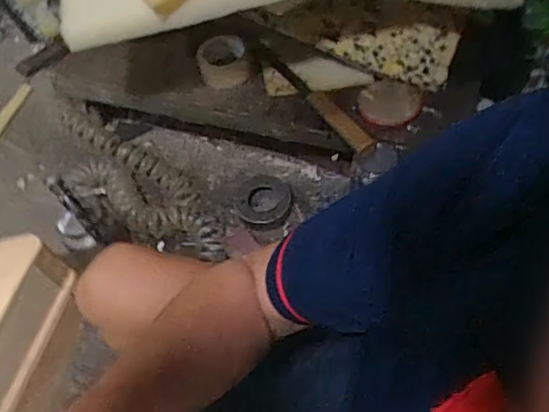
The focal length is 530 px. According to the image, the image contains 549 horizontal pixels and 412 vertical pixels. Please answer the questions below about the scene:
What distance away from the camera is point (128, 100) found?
3.466ft

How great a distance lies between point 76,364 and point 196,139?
530mm

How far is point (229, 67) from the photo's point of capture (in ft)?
3.226

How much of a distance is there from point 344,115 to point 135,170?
1.596ft

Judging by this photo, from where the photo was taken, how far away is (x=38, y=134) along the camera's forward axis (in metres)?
1.238

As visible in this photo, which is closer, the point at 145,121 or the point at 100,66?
the point at 100,66

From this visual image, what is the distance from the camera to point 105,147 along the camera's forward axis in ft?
3.795

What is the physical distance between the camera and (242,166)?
113.6 cm

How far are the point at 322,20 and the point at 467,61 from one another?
25.8 centimetres

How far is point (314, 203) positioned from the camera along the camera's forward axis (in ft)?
3.547

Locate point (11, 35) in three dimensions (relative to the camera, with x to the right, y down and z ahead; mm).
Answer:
(-726, -473, 1475)

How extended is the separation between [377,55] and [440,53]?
113 millimetres

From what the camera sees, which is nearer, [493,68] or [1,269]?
[1,269]

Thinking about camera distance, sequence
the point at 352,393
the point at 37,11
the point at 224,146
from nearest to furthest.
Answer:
the point at 352,393 → the point at 224,146 → the point at 37,11

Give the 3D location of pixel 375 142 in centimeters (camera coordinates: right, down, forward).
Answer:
(16.2, -10.3, 85.6)

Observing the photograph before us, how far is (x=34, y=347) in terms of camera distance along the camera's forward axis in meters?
0.836

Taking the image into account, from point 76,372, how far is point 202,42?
2.015 ft

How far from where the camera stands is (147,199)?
1.077m

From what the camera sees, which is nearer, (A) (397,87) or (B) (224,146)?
(A) (397,87)

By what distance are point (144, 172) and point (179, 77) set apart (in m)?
0.241

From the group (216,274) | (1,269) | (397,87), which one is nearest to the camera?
(216,274)

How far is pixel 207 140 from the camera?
1181 mm

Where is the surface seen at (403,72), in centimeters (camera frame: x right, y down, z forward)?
(22.7, -23.5, 93.7)
